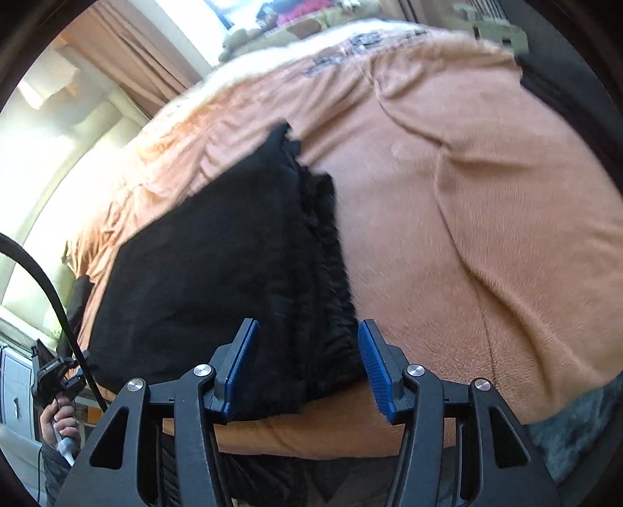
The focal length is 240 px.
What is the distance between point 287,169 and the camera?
245mm

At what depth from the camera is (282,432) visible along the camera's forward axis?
0.177 m

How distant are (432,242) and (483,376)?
121 mm

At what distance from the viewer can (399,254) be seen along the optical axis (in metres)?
0.207

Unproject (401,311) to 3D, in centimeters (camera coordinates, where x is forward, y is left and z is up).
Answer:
(18.6, -7.4, -3.5)

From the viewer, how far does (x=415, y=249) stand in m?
0.202

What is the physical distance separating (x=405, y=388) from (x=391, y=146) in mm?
285

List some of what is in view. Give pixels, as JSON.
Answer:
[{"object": "pants", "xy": [218, 265]}]

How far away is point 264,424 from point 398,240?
8.05 inches

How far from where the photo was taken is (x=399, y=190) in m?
0.237

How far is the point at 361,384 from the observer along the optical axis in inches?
6.59

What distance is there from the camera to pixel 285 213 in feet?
0.739

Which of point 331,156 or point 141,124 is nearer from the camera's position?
point 331,156

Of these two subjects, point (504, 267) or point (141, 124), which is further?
point (141, 124)

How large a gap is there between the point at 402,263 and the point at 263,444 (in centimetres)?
20.8

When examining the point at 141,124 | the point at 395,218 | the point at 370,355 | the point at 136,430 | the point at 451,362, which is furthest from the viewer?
the point at 141,124

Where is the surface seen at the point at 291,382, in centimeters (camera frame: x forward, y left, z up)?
(15.7, 1.2, -8.0)

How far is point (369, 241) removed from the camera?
226mm
